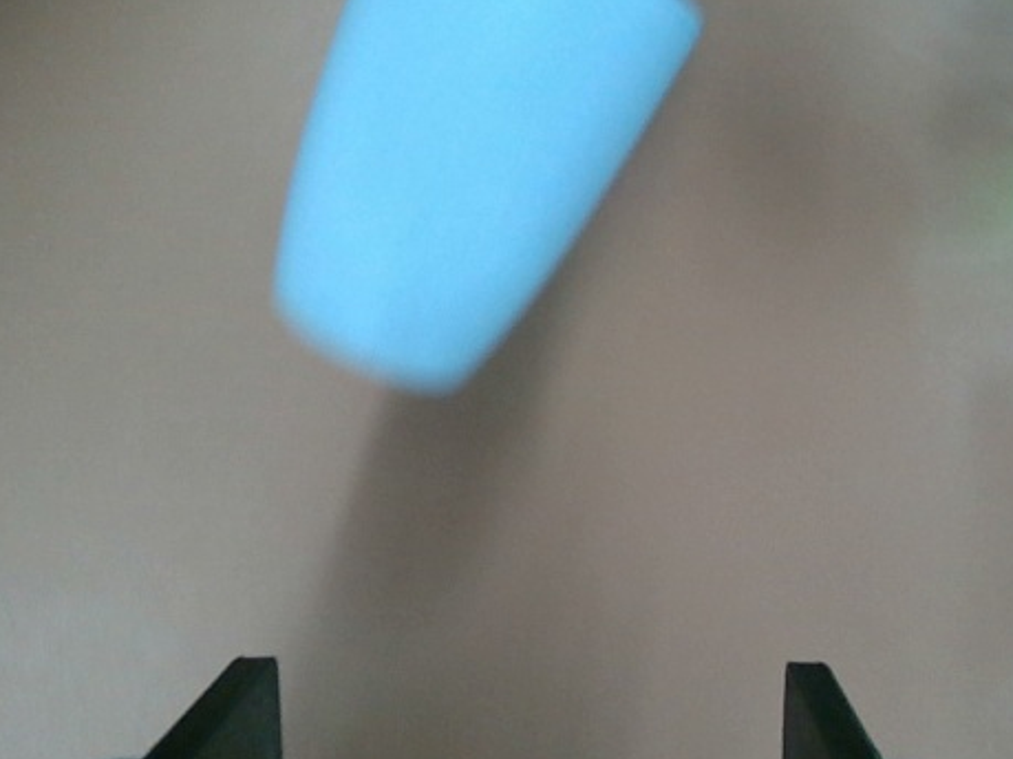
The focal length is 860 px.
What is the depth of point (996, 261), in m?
0.753
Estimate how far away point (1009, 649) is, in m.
0.585
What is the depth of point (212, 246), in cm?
47.5
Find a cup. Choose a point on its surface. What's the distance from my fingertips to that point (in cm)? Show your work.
Where the fingertips would meet: pixel (535, 677), depth ≈ 16.4 cm
Cup: pixel (475, 124), depth ≈ 22.7 cm
Forward = object depth − fingertip depth = 22.7 − 16.4 = 6.3 cm
Right of the fingertips ≈ -2.0 cm
Down from the fingertips ≈ -12.3 cm
Distance = √(forward² + right² + down²) = √(6.3² + (-2.0)² + (-12.3)²) = 14.0 cm
